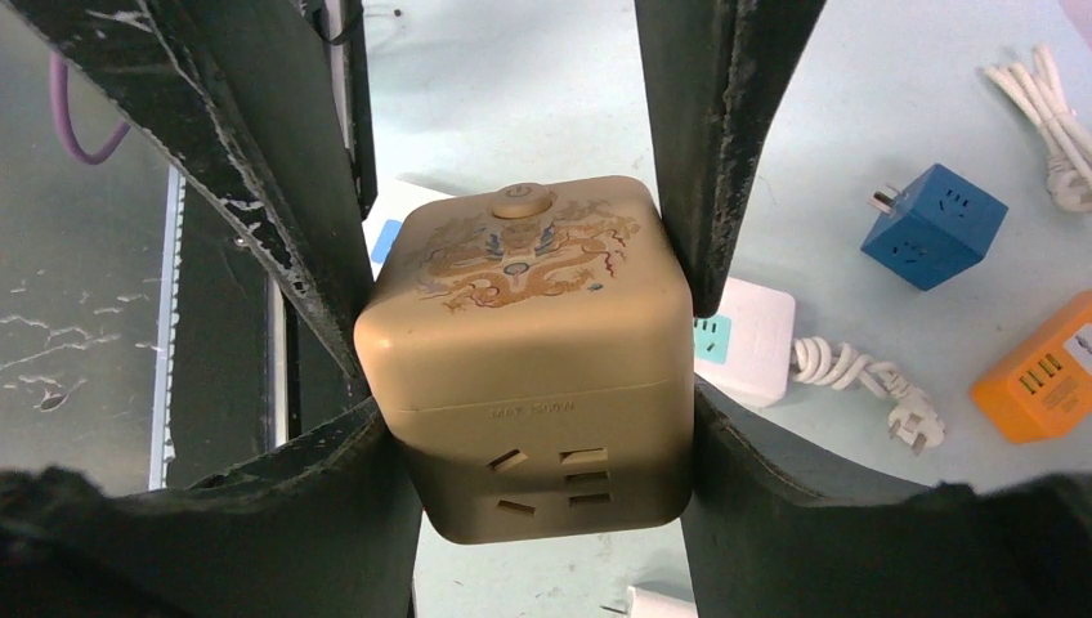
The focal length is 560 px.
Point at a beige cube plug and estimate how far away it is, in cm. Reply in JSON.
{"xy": [524, 348], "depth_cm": 8.7}
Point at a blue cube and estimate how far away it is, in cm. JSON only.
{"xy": [930, 238], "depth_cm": 38.8}
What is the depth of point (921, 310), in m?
0.423
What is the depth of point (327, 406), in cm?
35.8
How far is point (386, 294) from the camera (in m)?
0.096
